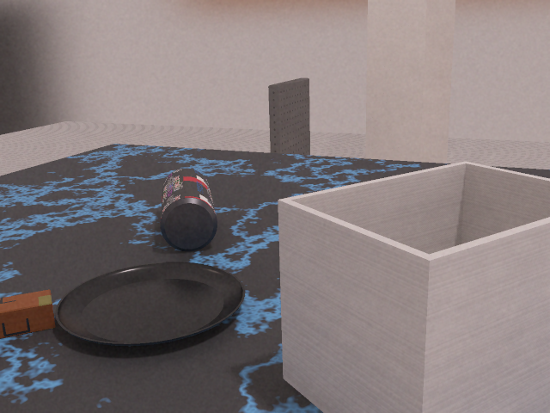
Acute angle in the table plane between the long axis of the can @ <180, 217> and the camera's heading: 9 deg
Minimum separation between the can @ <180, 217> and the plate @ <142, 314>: 0.05 m
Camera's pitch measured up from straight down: 73 deg
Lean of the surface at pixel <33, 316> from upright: 0 deg
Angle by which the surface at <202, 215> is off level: 90 deg
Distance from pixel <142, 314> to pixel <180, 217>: 0.13 m
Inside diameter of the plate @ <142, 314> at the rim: 0.13 m
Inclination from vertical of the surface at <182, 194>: 82 deg
